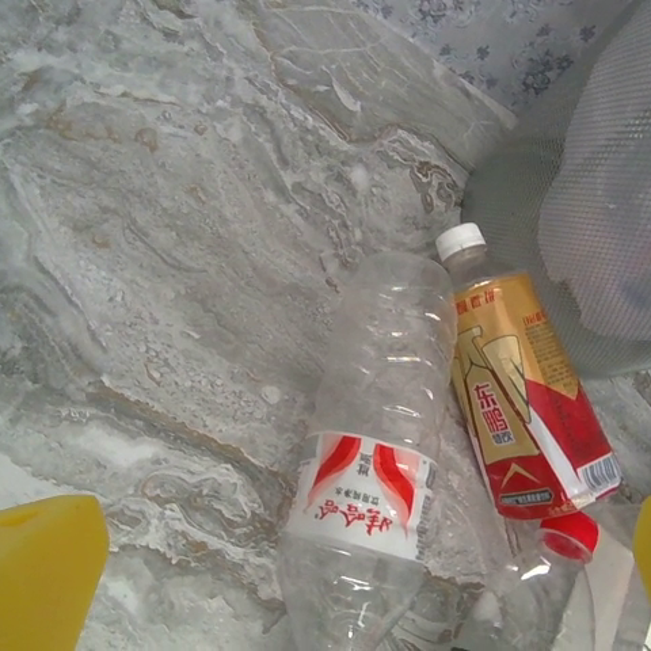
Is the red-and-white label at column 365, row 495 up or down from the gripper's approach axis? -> down
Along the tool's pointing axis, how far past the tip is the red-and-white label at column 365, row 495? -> 10.8 cm
